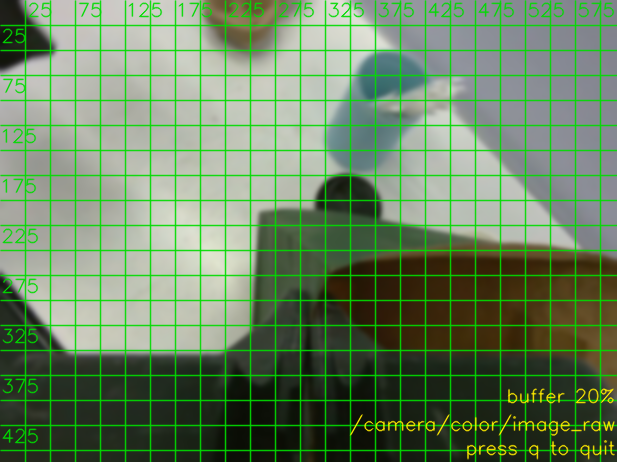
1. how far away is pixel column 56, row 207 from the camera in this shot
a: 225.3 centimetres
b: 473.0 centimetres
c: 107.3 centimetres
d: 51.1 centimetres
d
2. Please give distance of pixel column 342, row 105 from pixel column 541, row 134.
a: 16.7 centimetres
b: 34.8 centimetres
b
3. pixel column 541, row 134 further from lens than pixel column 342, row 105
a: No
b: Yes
b
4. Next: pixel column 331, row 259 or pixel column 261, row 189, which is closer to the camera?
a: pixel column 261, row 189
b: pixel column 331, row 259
b
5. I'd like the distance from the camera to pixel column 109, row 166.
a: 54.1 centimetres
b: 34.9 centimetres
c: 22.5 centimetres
a
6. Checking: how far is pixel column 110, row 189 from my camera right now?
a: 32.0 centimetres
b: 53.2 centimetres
b
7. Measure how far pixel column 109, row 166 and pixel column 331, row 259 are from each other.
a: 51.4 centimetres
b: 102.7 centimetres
a
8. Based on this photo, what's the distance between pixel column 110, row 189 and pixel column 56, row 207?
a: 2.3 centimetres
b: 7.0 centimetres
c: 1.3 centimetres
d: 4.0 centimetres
b
